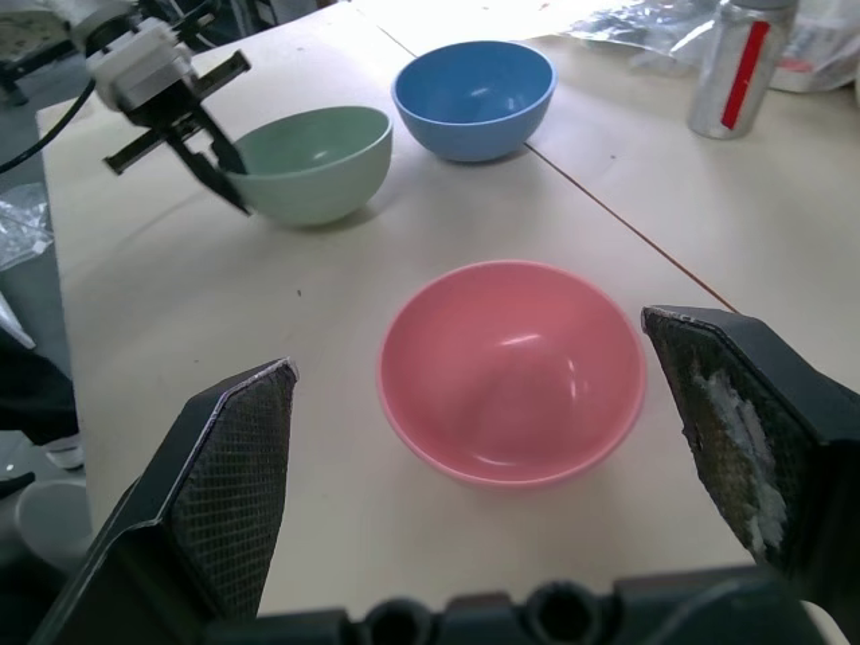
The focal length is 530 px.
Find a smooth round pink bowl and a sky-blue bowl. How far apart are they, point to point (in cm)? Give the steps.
Smooth round pink bowl: pixel (512, 370), depth: about 29.8 cm
Sky-blue bowl: pixel (476, 96), depth: about 49.9 cm
Offset in the image plane: about 24.1 cm
Depth offset = 49.9 - 29.8 = 20.1 cm
Straight-line distance = sqrt(offset in the image plane^2 + depth offset^2) = sqrt(24.1^2 + 20.1^2) = 31.4 cm
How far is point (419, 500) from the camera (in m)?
0.259
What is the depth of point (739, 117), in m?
0.412
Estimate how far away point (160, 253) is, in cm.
42.0
